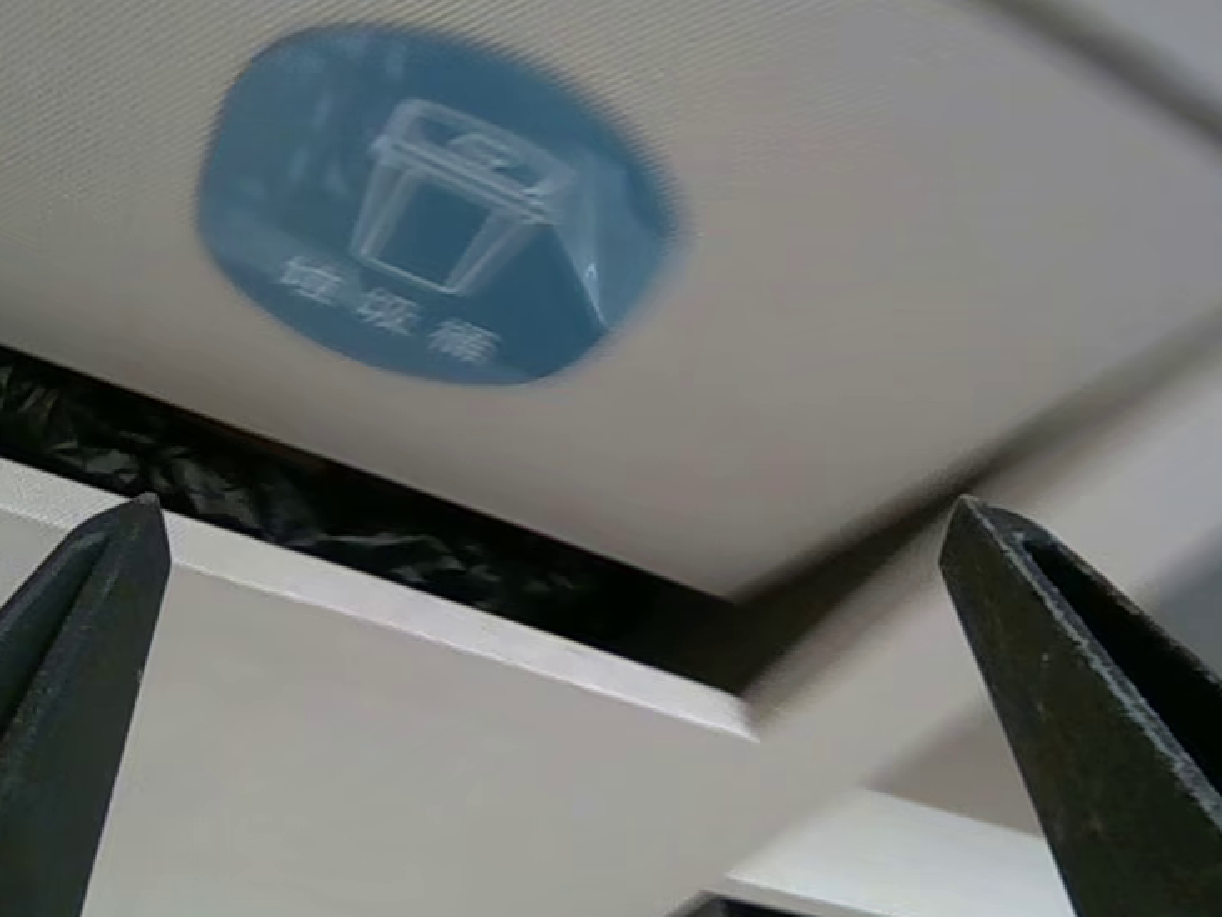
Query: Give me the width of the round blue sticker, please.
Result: 3.6 inches
